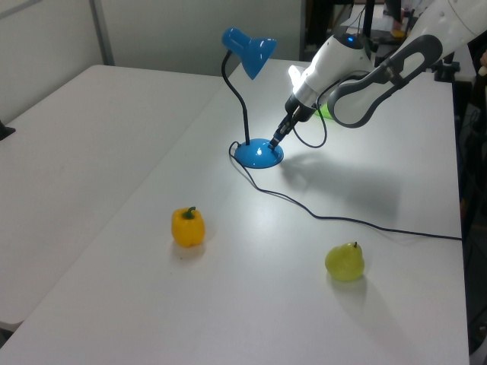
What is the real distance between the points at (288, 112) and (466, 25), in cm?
44.0
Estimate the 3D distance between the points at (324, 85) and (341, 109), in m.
0.111
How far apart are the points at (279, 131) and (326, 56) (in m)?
0.226
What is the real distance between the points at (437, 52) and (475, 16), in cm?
8.7
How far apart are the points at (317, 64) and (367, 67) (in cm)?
11.1
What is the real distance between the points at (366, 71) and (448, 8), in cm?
21.6
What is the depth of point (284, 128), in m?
1.175
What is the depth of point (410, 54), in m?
0.903
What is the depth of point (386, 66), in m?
0.928
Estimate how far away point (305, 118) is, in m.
1.160
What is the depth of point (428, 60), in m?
0.900
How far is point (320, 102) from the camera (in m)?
1.113
